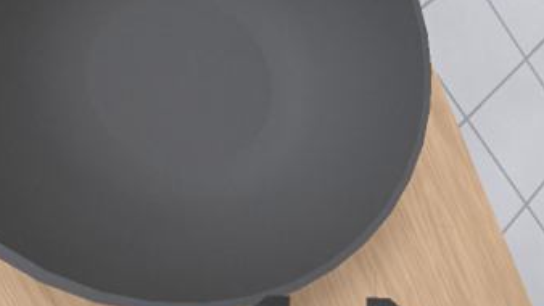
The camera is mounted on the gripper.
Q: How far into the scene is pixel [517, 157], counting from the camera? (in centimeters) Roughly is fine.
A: 24 cm
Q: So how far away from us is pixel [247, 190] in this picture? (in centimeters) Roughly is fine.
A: 18 cm
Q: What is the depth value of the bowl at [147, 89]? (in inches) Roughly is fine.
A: 7 in
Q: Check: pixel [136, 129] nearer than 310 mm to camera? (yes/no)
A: Yes
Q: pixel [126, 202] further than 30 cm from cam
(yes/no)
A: No
